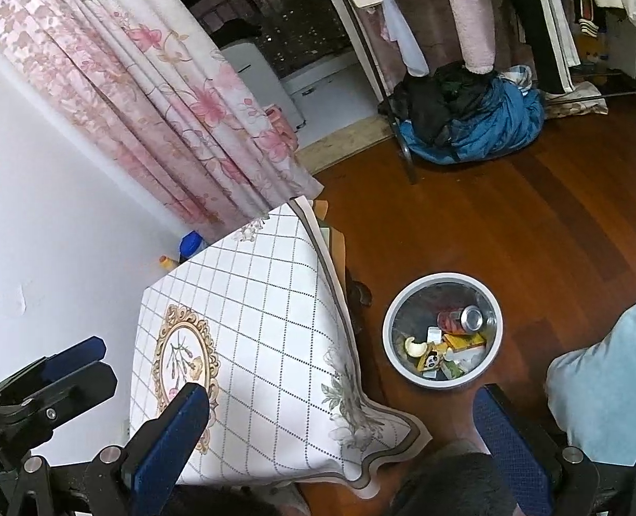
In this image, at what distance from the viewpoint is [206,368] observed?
60.1 centimetres

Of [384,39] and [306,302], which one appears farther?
[384,39]

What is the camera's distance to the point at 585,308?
66.7 centimetres

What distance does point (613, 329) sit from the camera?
25.5 cm

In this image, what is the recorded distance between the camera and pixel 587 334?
0.629 m

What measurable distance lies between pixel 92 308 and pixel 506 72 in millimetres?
1765

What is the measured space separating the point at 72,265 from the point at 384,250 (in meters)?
1.162

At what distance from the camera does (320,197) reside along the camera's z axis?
145.4 cm

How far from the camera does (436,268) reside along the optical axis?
38.63 inches

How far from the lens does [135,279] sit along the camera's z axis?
122.5cm

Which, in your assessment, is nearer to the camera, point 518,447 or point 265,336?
point 518,447

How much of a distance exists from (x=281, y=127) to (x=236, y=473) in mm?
1696

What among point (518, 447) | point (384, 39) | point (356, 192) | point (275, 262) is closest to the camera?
point (518, 447)

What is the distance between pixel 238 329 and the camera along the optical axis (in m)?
0.618

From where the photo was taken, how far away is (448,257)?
38.67 inches

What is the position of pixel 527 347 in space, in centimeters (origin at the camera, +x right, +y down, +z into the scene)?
(56.8, 22.9, 71.0)

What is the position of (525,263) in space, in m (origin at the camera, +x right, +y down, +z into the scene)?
(0.634, 0.000, 0.838)

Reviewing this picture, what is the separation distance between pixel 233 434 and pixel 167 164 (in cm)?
102.2

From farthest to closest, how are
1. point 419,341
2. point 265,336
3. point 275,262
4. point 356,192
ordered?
point 356,192 → point 419,341 → point 275,262 → point 265,336

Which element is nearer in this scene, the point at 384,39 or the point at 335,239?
the point at 335,239

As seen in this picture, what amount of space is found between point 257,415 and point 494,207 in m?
0.990

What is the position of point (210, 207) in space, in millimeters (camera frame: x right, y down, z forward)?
(-460, -222, 1313)

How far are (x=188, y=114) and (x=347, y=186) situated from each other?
0.747 m
